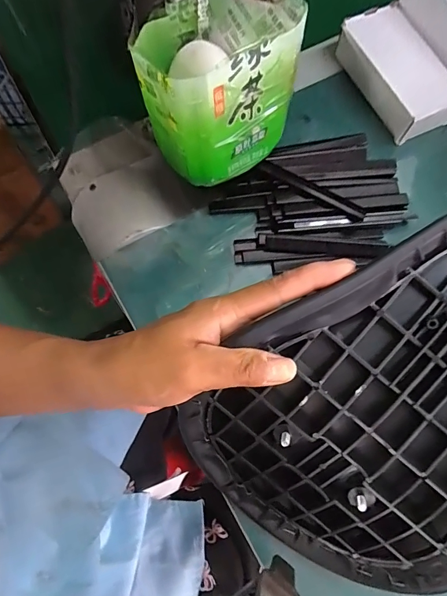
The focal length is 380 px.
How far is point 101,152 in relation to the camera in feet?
1.260

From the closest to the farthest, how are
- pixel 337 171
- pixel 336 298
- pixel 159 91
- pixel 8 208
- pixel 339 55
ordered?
1. pixel 336 298
2. pixel 159 91
3. pixel 337 171
4. pixel 339 55
5. pixel 8 208

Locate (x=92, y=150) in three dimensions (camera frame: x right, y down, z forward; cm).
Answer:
(-12.9, -13.9, 38.3)

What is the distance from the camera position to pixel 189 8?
0.283 meters

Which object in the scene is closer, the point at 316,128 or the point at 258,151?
the point at 258,151

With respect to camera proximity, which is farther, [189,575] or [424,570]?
[189,575]

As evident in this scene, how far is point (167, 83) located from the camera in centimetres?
25.3

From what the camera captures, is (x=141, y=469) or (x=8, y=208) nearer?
(x=141, y=469)

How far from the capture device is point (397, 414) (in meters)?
0.226

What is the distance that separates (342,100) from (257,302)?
313 mm

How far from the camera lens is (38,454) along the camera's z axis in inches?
14.34

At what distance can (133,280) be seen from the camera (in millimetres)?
343

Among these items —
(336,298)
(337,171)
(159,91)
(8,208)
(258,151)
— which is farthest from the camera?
(8,208)

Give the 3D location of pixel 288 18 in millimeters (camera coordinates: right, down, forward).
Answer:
(38, -166, 255)

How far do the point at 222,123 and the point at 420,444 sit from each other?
243mm

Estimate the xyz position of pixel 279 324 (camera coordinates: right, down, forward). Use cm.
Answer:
(2.9, 1.6, 20.9)

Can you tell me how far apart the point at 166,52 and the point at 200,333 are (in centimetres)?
22.2

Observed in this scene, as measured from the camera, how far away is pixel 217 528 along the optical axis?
441 millimetres

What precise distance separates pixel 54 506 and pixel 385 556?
0.961ft

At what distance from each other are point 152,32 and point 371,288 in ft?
0.751

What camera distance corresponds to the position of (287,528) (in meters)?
0.249

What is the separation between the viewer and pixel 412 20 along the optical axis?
42.5 centimetres

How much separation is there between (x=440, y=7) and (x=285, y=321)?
1.270 feet
